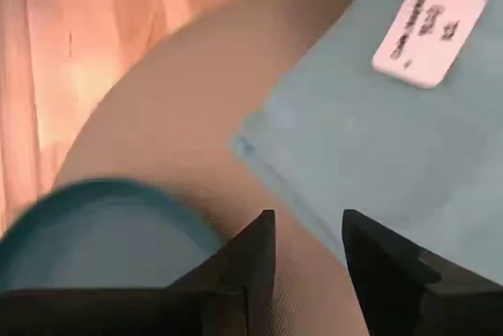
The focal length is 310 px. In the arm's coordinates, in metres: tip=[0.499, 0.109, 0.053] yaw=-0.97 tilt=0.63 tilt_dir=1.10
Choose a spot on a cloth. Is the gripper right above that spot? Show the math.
Cloth: at (447, 158)
Going straight down, the gripper lands at: (334, 222)
Offset right in the image ≈ 0.056 m
Offset up in the image ≈ 0.030 m
Image right, in the arm's axes = (cos(yaw), sin(yaw)) = (cos(-0.97), sin(-0.97)) = (0.565, -0.825)
Image up, in the arm's axes = (-sin(yaw), cos(yaw)) = (0.825, 0.565)
Move = offset right * image right + offset up * image up = 0.056 * (0.565, -0.825) + 0.030 * (0.825, 0.565) = (0.056, -0.029) m
Goal = tip + move = (0.499, 0.109) + (0.056, -0.029) = (0.555, 0.080) m
Length of the move = sqrt(0.056^2 + (-0.029)^2) = 0.063 m
Lined up (within 0.02 m)? 0.063 >= 0.02, so no
